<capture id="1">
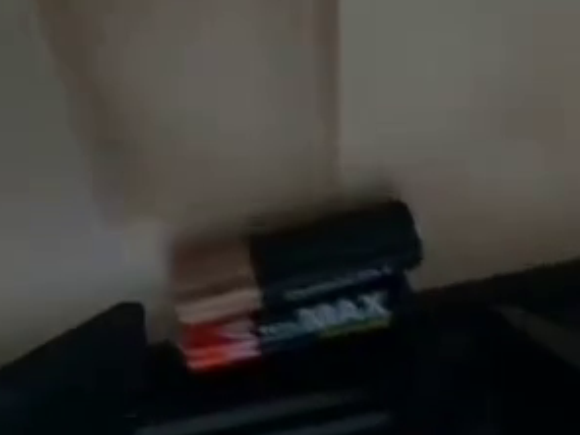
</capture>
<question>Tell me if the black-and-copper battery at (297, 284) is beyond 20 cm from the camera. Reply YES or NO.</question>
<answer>NO</answer>
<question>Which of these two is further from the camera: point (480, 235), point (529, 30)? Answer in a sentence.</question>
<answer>Point (480, 235) is further.</answer>
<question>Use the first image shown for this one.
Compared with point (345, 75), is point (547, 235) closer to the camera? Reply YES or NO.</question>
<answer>NO</answer>
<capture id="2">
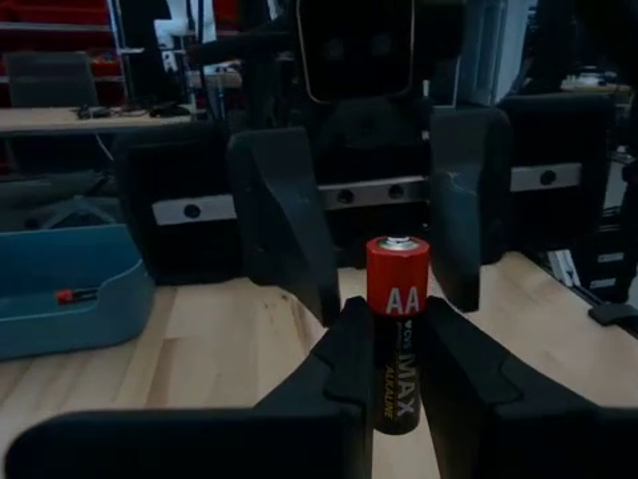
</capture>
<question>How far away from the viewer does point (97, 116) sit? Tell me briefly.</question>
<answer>255.2 cm from the camera.</answer>
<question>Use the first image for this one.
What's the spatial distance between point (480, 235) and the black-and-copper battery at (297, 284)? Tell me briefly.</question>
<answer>~4.6 cm</answer>
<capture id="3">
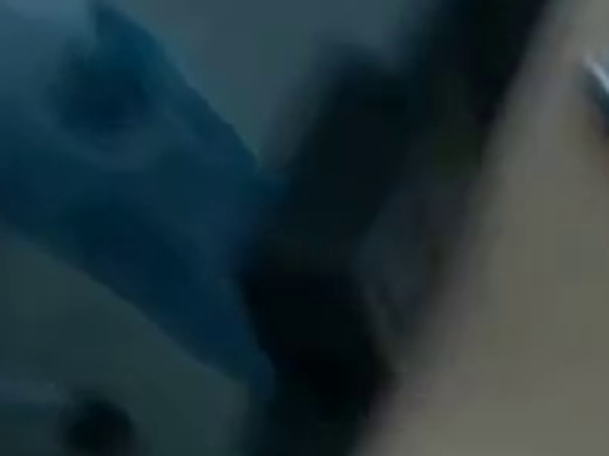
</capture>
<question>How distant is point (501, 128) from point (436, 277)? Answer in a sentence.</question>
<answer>That's roughly 5.1 cm.</answer>
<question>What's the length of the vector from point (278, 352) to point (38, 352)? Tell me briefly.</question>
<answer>About 94.4 cm.</answer>
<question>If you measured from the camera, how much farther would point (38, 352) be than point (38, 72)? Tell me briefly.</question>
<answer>50.2 cm behind.</answer>
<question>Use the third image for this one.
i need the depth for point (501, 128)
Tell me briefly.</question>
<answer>22.6 cm from the camera.</answer>
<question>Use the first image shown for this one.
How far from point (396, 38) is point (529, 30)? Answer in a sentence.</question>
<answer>It comes to 2.5 cm.</answer>
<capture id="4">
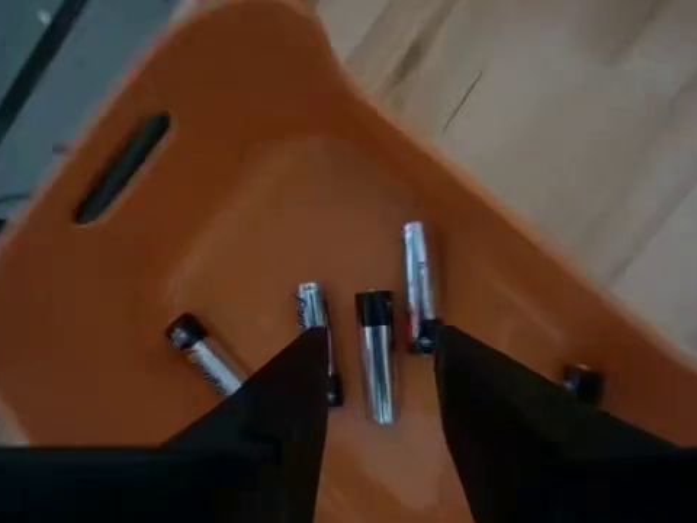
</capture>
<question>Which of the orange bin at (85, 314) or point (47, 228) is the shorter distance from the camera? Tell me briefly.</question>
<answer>Closer: point (47, 228)</answer>
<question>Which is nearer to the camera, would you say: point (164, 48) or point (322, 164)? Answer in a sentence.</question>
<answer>Point (164, 48) is closest.</answer>
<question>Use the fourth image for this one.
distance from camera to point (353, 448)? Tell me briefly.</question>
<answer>Roughly 18.9 cm.</answer>
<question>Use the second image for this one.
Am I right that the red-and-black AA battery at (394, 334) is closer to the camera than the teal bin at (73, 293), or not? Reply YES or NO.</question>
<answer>YES</answer>
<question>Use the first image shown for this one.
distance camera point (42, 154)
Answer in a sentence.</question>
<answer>The camera is 10.8 cm from point (42, 154).</answer>
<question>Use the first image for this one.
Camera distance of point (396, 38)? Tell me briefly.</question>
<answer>About 10.8 cm.</answer>
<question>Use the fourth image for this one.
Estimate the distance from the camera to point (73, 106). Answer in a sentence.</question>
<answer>I'd estimate 118.2 cm.</answer>
